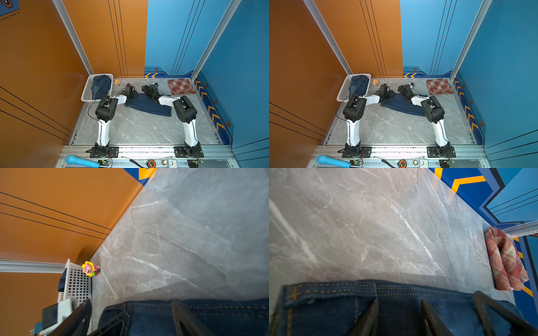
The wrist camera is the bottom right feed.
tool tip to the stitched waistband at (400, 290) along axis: 11 millimeters
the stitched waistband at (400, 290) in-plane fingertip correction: 1 millimeter right and 6 millimeters up
